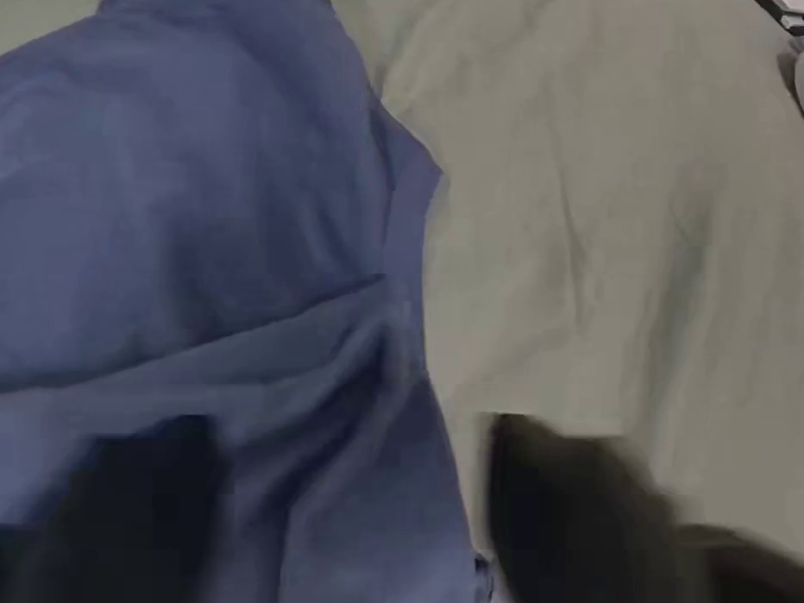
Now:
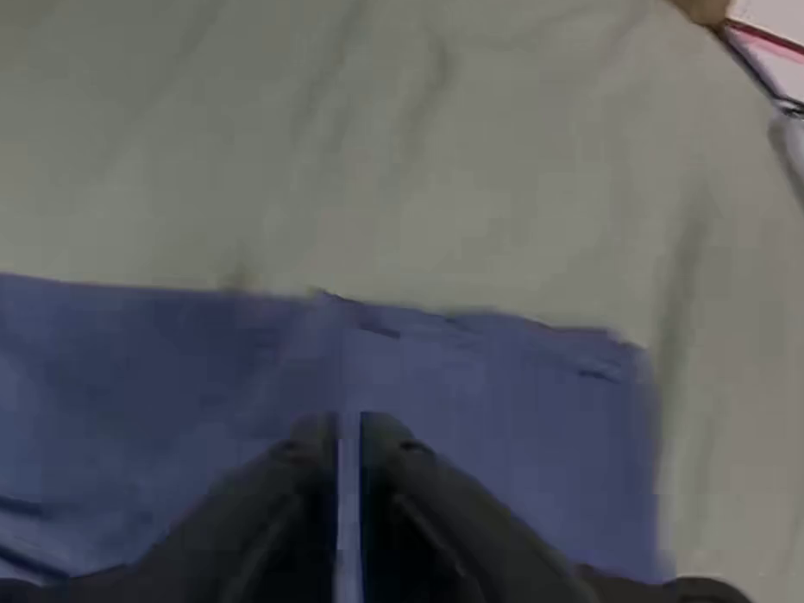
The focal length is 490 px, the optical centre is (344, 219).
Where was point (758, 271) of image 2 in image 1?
[781, 310]
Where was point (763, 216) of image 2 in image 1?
[785, 209]
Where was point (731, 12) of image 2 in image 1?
out of view
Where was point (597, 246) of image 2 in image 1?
[524, 342]
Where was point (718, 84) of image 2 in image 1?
[702, 7]
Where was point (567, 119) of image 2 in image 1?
[480, 123]
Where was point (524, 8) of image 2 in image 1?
out of view
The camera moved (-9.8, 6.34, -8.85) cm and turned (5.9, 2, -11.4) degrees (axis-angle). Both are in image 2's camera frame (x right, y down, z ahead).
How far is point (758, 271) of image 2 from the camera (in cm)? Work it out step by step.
In image 1: (781, 310)
Lens distortion: too large to triangulate
Depth ≈ 25.5 cm
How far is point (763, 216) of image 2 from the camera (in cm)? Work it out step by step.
In image 1: (785, 209)
Lens distortion: too large to triangulate
Depth ≈ 28.6 cm
